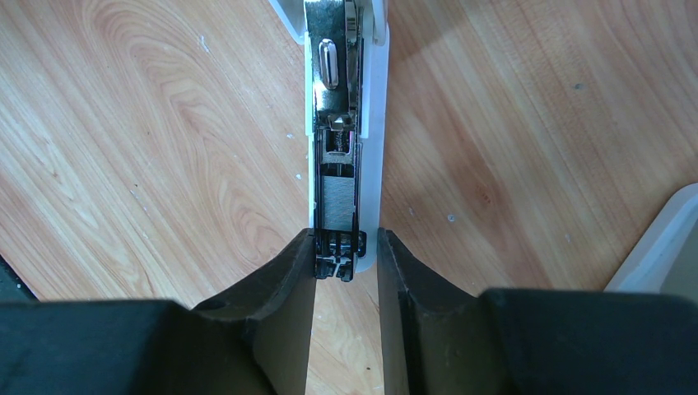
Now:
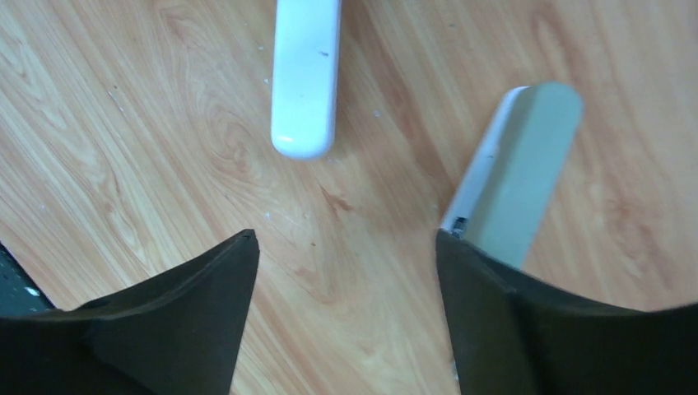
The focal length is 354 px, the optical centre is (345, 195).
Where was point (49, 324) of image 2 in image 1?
on the gripper
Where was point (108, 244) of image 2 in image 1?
hidden
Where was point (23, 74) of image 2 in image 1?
[54, 174]
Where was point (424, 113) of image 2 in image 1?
[524, 218]
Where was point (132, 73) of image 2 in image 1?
[150, 170]
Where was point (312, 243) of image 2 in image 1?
[366, 367]
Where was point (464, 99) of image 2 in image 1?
[594, 198]
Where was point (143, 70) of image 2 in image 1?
[161, 166]
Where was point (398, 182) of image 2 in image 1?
hidden
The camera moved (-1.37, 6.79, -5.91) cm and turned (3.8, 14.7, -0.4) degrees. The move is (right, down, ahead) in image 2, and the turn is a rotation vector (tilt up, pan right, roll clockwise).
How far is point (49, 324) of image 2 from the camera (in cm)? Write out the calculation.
Match in image 1: it moves with the camera, so can't triangulate
Estimated depth ~ 4.6 cm
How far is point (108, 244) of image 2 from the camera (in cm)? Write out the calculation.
Match in image 1: hidden, so can't triangulate
Estimated depth ~ 22.8 cm
